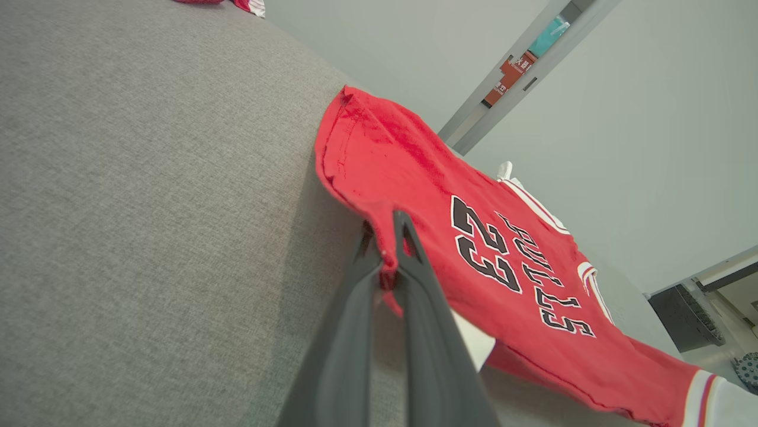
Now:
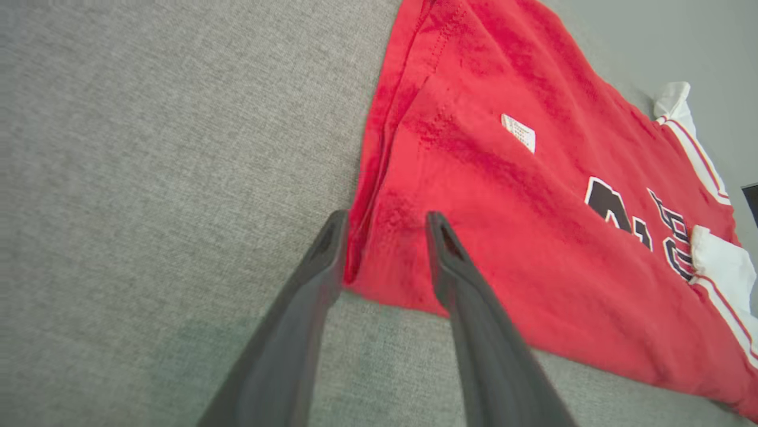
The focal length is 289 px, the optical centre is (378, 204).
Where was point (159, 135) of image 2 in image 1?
[122, 264]
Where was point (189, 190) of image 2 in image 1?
[136, 308]
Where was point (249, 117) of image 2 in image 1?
[197, 251]
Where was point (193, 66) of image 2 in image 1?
[161, 214]
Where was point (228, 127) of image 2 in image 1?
[179, 258]
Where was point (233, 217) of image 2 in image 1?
[169, 332]
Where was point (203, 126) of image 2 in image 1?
[159, 258]
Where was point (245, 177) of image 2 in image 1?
[185, 298]
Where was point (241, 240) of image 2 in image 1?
[172, 352]
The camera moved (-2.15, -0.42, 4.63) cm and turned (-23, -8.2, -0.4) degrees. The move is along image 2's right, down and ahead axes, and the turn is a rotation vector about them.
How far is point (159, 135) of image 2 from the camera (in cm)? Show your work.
Match in image 1: (122, 264)
Lens distortion: too large to triangulate
Estimated depth ≈ 10.2 cm
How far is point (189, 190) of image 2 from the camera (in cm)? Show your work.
Match in image 1: (136, 308)
Lens distortion: too large to triangulate
Estimated depth ≈ 10.2 cm
